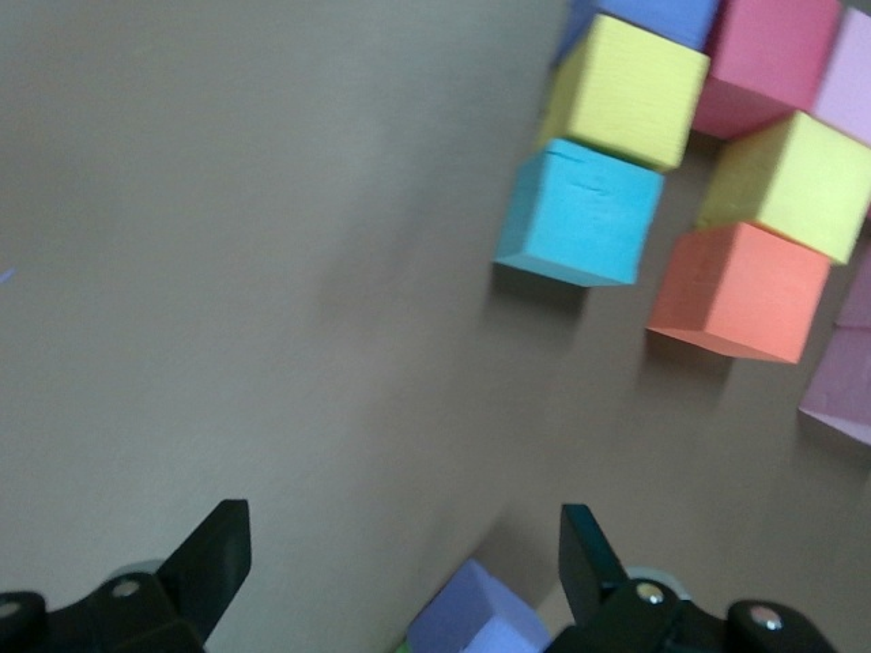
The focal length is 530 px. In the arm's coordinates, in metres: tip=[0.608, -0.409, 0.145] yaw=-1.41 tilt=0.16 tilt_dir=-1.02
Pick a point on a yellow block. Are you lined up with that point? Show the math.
Yellow block: at (628, 87)
Spot straight below the gripper: (386, 430)
Gap right in the picture: about 0.120 m
Gap up in the picture: about 0.180 m
Picture right, in the arm's axes = (cos(yaw), sin(yaw)) = (cos(-1.41), sin(-1.41)) = (0.160, -0.987)
Picture up, in the arm's axes = (-sin(yaw), cos(yaw)) = (0.987, 0.160)
Move = gap right * picture right + gap up * picture up = 0.120 * (0.160, -0.987) + 0.180 * (0.987, 0.160) = (0.197, -0.090) m
Goal = tip + move = (0.608, -0.409) + (0.197, -0.090) = (0.805, -0.499) m
Length of the move = sqrt(0.197^2 + (-0.090)^2) = 0.217 m
Lined up (within 0.02 m)? 0.217 >= 0.02, so no
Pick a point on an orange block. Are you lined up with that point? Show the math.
Orange block: at (742, 289)
Spot straight below the gripper: (386, 430)
Gap right in the picture: about 0.189 m
Gap up in the picture: about 0.080 m
Picture right, in the arm's axes = (cos(yaw), sin(yaw)) = (cos(-1.41), sin(-1.41)) = (0.160, -0.987)
Picture up, in the arm's axes = (-sin(yaw), cos(yaw)) = (0.987, 0.160)
Move = gap right * picture right + gap up * picture up = 0.189 * (0.160, -0.987) + 0.080 * (0.987, 0.160) = (0.109, -0.174) m
Goal = tip + move = (0.608, -0.409) + (0.109, -0.174) = (0.717, -0.583) m
Length of the move = sqrt(0.109^2 + (-0.174)^2) = 0.205 m
Lined up (within 0.02 m)? 0.205 >= 0.02, so no
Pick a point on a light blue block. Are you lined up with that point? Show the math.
Light blue block: at (581, 210)
Spot straight below the gripper: (386, 430)
Gap right in the picture: about 0.098 m
Gap up in the picture: about 0.120 m
Picture right, in the arm's axes = (cos(yaw), sin(yaw)) = (cos(-1.41), sin(-1.41)) = (0.160, -0.987)
Picture up, in the arm's axes = (-sin(yaw), cos(yaw)) = (0.987, 0.160)
Move = gap right * picture right + gap up * picture up = 0.098 * (0.160, -0.987) + 0.120 * (0.987, 0.160) = (0.134, -0.078) m
Goal = tip + move = (0.608, -0.409) + (0.134, -0.078) = (0.742, -0.487) m
Length of the move = sqrt(0.134^2 + (-0.078)^2) = 0.155 m
Lined up (within 0.02 m)? 0.155 >= 0.02, so no
